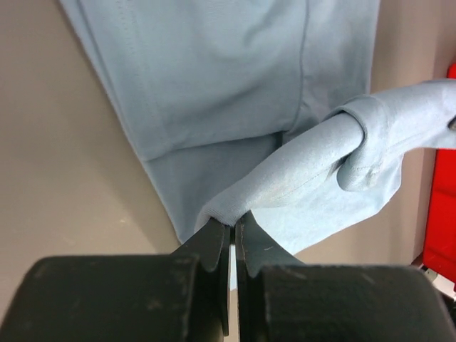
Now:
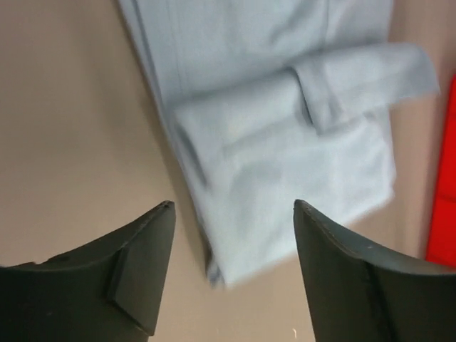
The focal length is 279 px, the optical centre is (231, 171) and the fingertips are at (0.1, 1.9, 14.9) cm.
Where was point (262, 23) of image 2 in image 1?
[234, 24]
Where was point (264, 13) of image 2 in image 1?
[236, 14]
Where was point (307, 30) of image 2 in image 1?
[286, 28]
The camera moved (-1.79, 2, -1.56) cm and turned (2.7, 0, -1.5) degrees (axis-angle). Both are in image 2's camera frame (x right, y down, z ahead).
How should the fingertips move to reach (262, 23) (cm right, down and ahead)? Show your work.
Same point in image 1: (234, 24)
Lens distortion: small
With the camera's turn undone = (234, 24) rotated by (-2.7, 0, 1.5) degrees = (238, 41)
Shift in x = 238 - 262 = -24 px
Pixels from centre = 238 - 231 = 7 px
Depth = (focal length × move right - pixels from centre × move ahead) / shift = (279 × (-1.79) - 7 × (-1.56)) / (-24) = (-499.41 - (-10.92)) / (-24) = -488.49 / (-24) = 20.4 cm
Right of the camera = (x - centre x) × depth / focal length = (262 - 231) × 20.4 / 279 = 2.3 cm
Down from the camera = (y - centre y) × depth / focal length = (23 - 171) × 20.4 / 279 = -10.8 cm
From the fingertips = (right, down, depth) - fingertips = (2.3, -10.8, 20.4) - (0.1, 1.9, 14.9) = (2.2, -12.7, 5.5) cm
Would the fingertips close on that exact spot? no
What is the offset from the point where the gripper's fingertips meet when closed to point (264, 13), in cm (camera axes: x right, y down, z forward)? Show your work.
Same point in image 1: (236, 14)
Lens distortion: small
With the camera's turn undone = (236, 14) rotated by (-2.7, 0, 1.5) degrees = (240, 31)
Shift in x = 240 - 264 = -24 px
Pixels from centre = 240 - 231 = 9 px
Depth = (focal length × move right - pixels from centre × move ahead) / shift = (279 × (-1.79) - 9 × (-1.56)) / (-24) = (-499.41 - (-14.04)) / (-24) = -485.37 / (-24) = 20.2 cm
Right of the camera = (x - centre x) × depth / focal length = (264 - 231) × 20.2 / 279 = 2.4 cm
Down from the camera = (y - centre y) × depth / focal length = (13 - 171) × 20.2 / 279 = -11.4 cm
From the fingertips = (right, down, depth) - fingertips = (2.4, -11.4, 20.2) - (0.1, 1.9, 14.9) = (2.3, -13.3, 5.3) cm
Would the fingertips close on that exact spot? no
